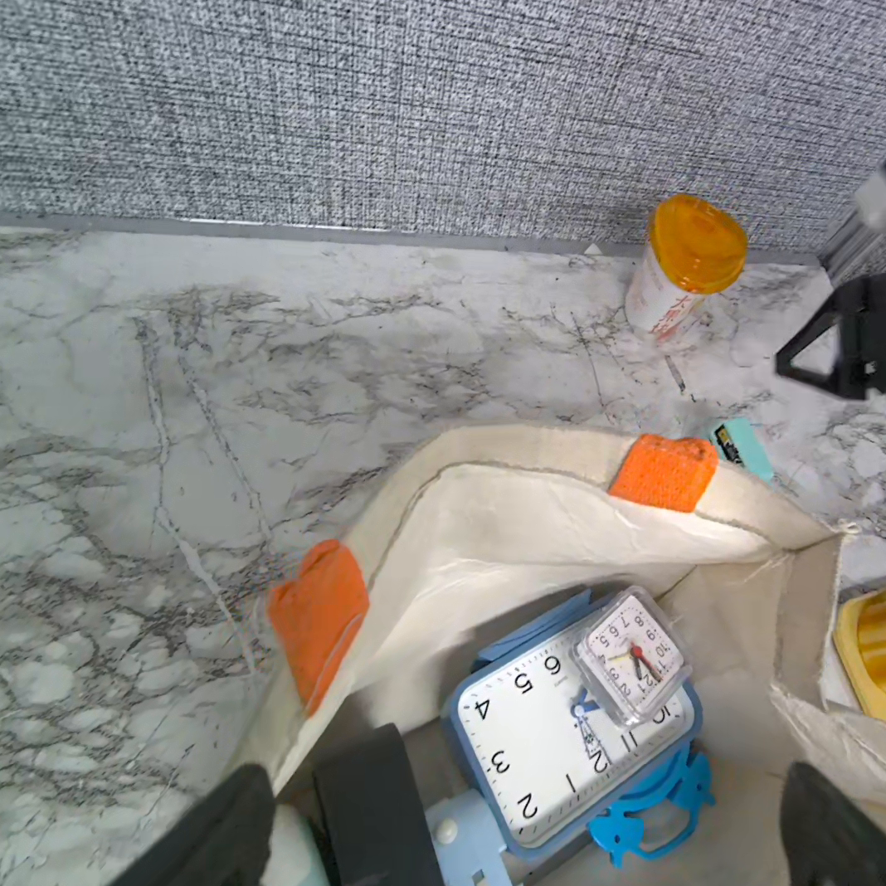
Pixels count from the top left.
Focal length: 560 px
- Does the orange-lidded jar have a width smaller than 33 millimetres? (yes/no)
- no
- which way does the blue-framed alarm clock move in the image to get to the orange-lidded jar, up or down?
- up
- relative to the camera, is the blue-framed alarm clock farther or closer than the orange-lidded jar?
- closer
